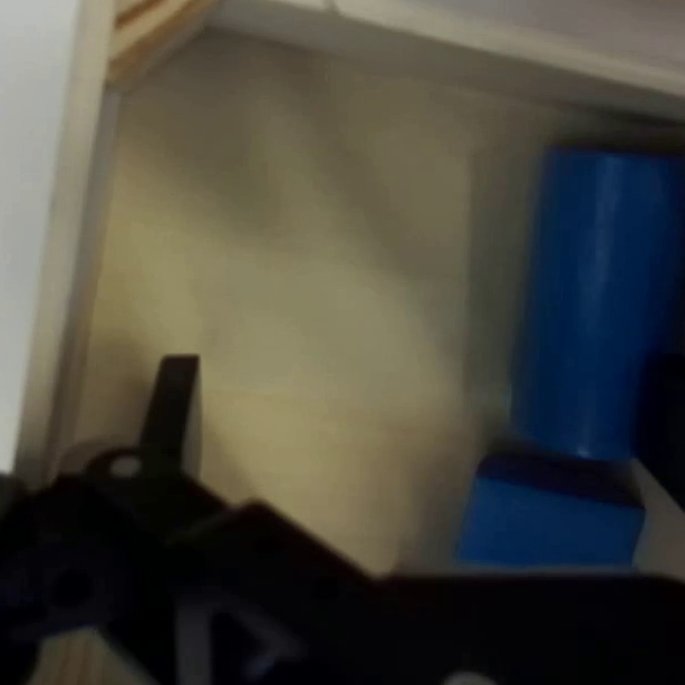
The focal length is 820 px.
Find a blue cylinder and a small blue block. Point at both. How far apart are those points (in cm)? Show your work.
Blue cylinder: at (620, 200), depth ≈ 15.2 cm
Small blue block: at (551, 512), depth ≈ 16.9 cm
Difference in the image plane ≈ 6.3 cm
Depth difference = 16.9 − 15.2 = 1.7 cm
Total distance = √(difference in the image plane² + depth difference²) = √(6.3² + 1.7²) = 6.5 cm
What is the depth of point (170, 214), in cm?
17.0
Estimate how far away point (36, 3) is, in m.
0.16
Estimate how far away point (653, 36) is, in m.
0.18
